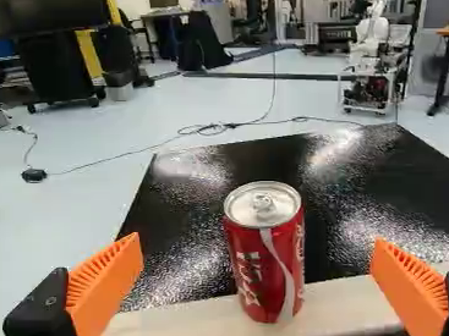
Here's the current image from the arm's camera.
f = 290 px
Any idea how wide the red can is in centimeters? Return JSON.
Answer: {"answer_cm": 5.3}
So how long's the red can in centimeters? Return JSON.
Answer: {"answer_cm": 11.4}
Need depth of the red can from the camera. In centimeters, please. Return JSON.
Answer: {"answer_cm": 19.7}
